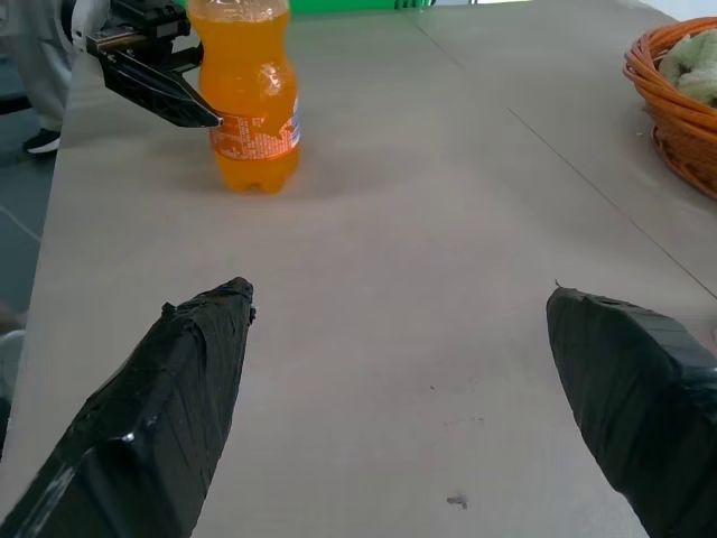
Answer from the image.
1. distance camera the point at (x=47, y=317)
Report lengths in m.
0.239
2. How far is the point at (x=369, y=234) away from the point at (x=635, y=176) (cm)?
23.2
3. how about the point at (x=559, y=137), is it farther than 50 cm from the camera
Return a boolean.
false
